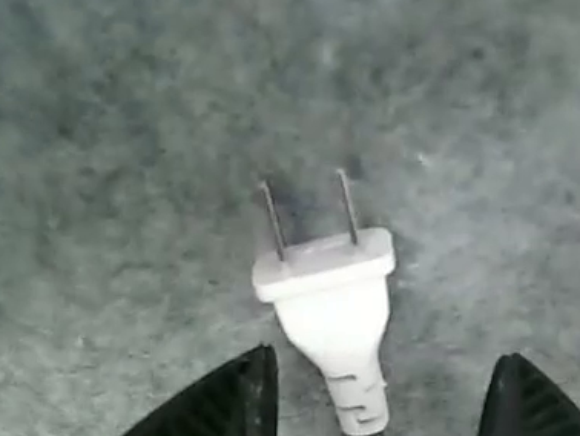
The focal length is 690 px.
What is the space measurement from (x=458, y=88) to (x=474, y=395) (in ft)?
0.21

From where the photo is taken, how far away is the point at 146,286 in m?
0.14

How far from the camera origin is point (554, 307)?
0.432 feet

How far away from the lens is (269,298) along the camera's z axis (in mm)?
125

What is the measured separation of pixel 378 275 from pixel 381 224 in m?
0.01

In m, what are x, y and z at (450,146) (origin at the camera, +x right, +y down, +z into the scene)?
(0.028, -0.013, 0.122)

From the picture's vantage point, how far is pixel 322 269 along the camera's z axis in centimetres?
12.3

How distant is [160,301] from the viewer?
136mm

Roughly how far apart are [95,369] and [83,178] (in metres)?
0.04

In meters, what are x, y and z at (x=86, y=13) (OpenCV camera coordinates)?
(-0.033, -0.033, 0.117)

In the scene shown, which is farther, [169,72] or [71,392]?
[71,392]

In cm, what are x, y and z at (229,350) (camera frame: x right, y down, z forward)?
(-1.2, 2.7, 13.9)

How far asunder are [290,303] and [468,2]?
0.06 metres

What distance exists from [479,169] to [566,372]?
0.05 m

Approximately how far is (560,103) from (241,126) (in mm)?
55

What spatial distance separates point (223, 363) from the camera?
0.460 feet

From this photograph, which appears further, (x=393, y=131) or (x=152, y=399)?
(x=152, y=399)

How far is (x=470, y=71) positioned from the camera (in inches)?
4.60

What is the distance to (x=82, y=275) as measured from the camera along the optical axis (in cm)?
13.5

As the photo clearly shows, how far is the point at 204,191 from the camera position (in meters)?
0.13
